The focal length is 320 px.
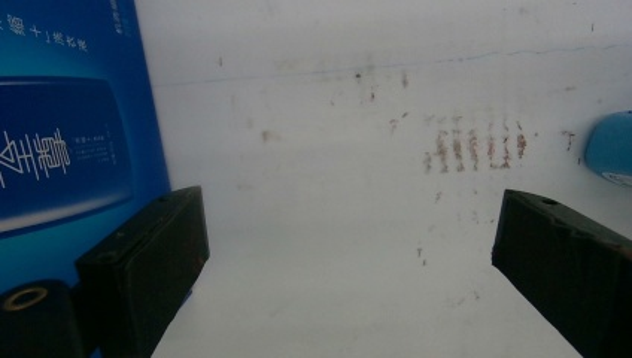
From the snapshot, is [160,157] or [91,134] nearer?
[91,134]

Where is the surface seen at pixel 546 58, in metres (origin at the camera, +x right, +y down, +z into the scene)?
(0.154, -0.081, 0.215)

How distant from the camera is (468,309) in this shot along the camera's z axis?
0.838ft

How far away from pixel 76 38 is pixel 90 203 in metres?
0.082

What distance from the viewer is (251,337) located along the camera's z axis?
0.267 metres

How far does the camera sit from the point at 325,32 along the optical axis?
0.216 meters

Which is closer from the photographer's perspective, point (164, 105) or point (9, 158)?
point (9, 158)

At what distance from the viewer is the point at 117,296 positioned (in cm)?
6.0

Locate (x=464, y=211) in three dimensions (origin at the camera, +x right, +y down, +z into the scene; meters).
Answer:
(0.109, 0.023, 0.238)

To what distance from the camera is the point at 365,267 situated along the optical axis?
0.250 meters

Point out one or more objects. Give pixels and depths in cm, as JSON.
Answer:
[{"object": "blue carton", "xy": [67, 127], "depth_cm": 14.6}]

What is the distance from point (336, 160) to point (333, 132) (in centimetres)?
2.0

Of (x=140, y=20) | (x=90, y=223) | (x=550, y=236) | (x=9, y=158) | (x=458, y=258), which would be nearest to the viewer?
(x=550, y=236)

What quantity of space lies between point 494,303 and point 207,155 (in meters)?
0.248

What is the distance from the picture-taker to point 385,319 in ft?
0.851

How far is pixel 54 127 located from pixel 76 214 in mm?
39

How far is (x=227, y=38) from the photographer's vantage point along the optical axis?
21.8cm

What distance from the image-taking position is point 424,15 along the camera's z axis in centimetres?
21.2
